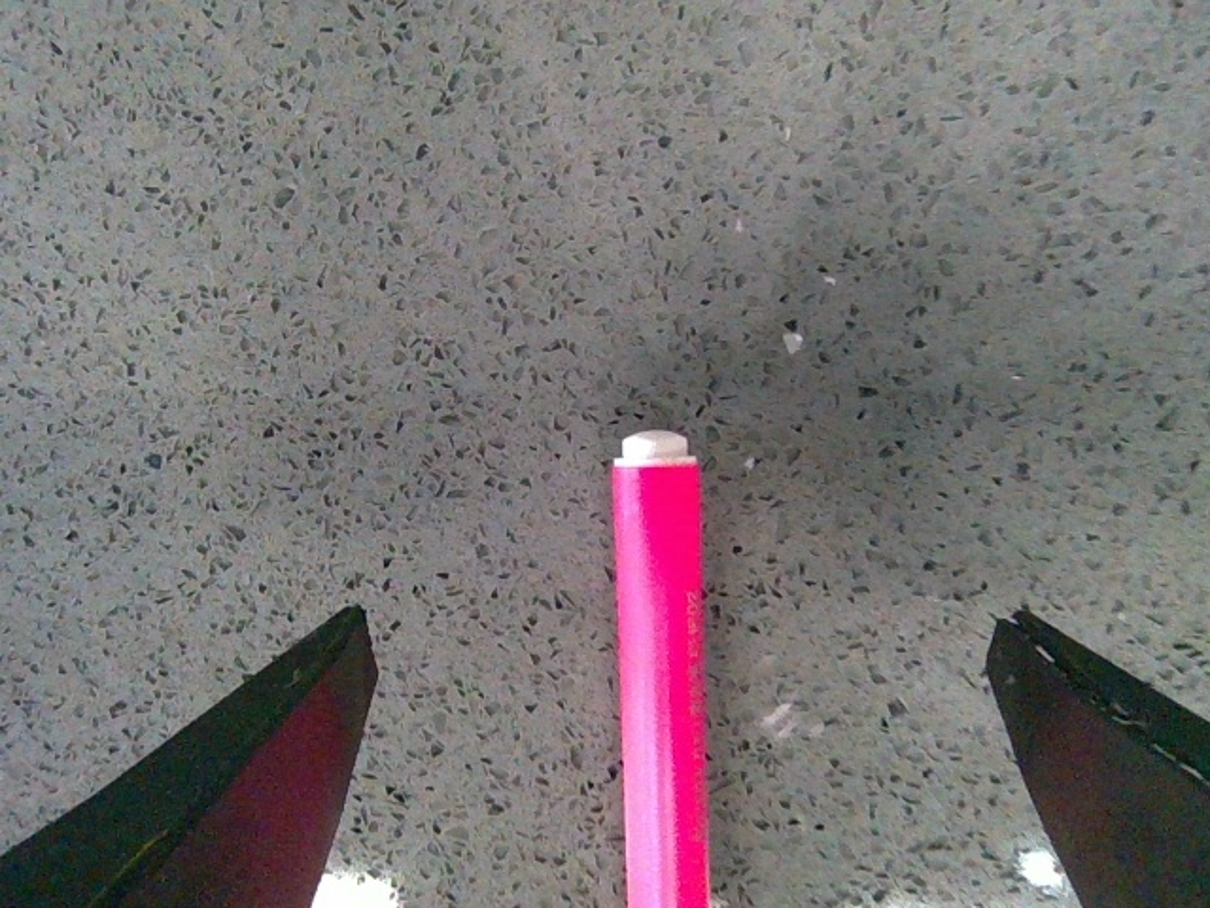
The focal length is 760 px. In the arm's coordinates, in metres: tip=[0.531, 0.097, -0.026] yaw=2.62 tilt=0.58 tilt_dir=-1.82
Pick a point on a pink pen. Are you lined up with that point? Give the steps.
Pink pen: pixel (662, 663)
Where the gripper would land: (681, 597)
Gap right in the picture ~ -0.004 m
Gap up in the picture ~ -0.011 m
Picture right, in the arm's axes = (cos(yaw), sin(yaw)) = (cos(2.62), sin(2.62)) = (-0.867, 0.498)
Picture up, in the arm's axes = (-sin(yaw), cos(yaw)) = (-0.498, -0.867)
Move = gap right * picture right + gap up * picture up = -0.004 * (-0.867, 0.498) + (-0.011) * (-0.498, -0.867) = (0.009, 0.008) m
Target = tip + move = (0.531, 0.097) + (0.009, 0.008) = (0.540, 0.105) m
Length of the move = sqrt(0.009**2 + 0.008**2) = 0.012 m
Lined up (within 0.02 m)? 0.012 < 0.02, so yes
